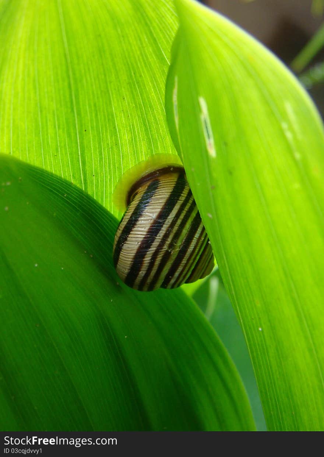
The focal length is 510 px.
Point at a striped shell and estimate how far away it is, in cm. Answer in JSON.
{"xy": [162, 234], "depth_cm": 8.1}
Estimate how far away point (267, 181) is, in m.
0.057
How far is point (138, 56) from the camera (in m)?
0.075
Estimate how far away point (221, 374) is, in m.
0.080
